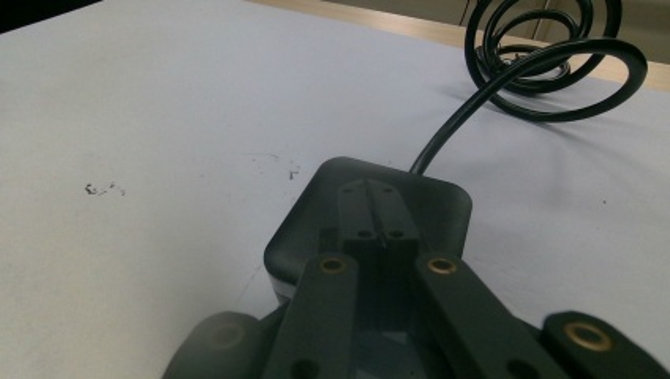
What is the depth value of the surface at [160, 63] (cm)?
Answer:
It's 33.6 cm away.
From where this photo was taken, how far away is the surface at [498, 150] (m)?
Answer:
It's roughly 0.224 m from the lens.
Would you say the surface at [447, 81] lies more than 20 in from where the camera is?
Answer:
Nope
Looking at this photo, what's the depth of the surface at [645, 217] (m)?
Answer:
I'd say 0.182 m.
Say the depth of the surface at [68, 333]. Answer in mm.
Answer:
The camera is 156 mm from the surface at [68, 333].
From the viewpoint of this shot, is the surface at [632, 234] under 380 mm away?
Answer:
Yep
